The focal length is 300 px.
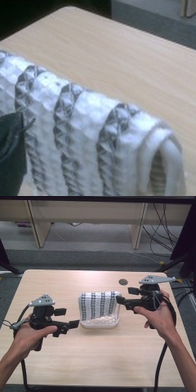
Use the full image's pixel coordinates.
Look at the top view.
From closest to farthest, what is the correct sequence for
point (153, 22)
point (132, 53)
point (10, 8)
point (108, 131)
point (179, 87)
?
point (108, 131) < point (179, 87) < point (132, 53) < point (10, 8) < point (153, 22)

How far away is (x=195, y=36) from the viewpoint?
1632 millimetres

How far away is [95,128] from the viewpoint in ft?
0.53

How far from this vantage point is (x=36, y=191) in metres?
0.32

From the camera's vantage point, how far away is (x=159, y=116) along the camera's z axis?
1.371ft

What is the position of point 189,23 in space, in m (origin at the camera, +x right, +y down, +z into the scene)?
(0.521, -0.421, 1.724)

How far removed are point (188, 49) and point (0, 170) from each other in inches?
19.60

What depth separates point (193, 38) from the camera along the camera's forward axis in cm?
162.1

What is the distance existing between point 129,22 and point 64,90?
1705 millimetres

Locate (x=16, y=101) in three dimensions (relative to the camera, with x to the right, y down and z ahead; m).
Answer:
(-0.055, 0.002, 0.199)

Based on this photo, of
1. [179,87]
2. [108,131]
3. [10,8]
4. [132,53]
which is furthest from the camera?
[10,8]

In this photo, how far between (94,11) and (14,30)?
43.0 centimetres

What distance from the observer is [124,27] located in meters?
0.60

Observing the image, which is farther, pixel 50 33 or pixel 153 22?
pixel 153 22

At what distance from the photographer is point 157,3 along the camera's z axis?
6.364ft

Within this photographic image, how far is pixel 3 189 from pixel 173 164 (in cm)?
10.1

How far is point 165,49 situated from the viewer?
532mm

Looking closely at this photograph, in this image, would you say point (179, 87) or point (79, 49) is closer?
point (179, 87)

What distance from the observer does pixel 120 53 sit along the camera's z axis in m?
0.54

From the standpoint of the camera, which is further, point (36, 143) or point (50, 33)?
point (50, 33)

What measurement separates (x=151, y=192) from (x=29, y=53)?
0.45 m

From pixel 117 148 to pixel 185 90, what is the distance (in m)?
0.32

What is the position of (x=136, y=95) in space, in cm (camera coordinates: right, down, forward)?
(5.8, -0.3, 45.2)
